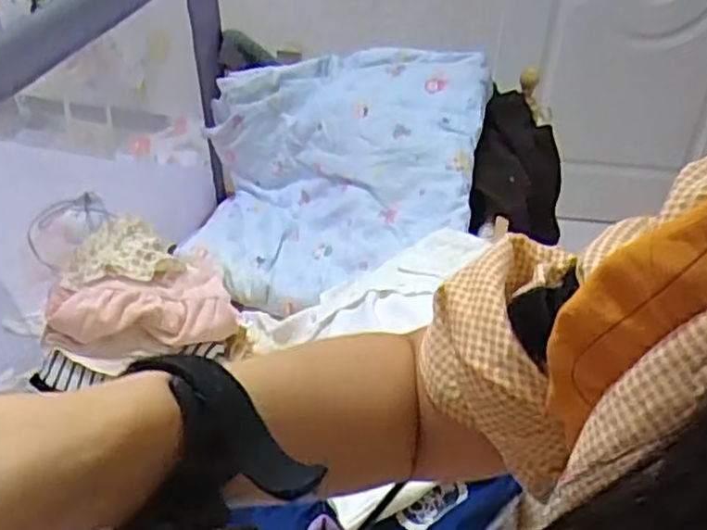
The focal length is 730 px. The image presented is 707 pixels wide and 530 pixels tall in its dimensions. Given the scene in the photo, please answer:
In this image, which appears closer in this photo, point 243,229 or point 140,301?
point 140,301

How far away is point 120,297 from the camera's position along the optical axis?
3.316 feet

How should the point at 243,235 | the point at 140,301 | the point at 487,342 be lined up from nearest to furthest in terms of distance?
1. the point at 487,342
2. the point at 140,301
3. the point at 243,235

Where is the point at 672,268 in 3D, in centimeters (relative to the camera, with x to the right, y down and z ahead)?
(10.2, 0.1, 23.4)

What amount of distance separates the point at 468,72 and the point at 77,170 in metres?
0.793

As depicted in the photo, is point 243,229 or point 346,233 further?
point 243,229

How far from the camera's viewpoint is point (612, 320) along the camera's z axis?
0.827ft

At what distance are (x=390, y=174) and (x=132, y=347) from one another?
1.506 ft

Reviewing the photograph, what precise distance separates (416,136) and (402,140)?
0.076 feet

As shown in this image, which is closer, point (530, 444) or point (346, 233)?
point (530, 444)

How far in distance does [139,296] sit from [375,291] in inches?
13.65

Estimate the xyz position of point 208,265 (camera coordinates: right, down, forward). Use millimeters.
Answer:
(-226, 1, 1152)

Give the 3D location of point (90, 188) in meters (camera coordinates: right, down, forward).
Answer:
(-0.526, -0.153, 1.469)

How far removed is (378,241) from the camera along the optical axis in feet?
3.646

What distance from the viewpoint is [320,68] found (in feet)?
4.124

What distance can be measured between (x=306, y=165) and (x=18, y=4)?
1424 mm

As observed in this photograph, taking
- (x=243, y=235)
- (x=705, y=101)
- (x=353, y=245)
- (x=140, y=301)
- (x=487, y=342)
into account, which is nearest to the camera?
(x=487, y=342)

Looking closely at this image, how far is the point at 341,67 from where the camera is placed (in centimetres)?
127.9

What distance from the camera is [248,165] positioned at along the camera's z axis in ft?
4.582

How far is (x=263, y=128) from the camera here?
4.418ft

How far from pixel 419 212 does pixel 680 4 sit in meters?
1.231

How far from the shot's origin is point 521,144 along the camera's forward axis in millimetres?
1243

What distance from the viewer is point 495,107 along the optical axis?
121.2 centimetres
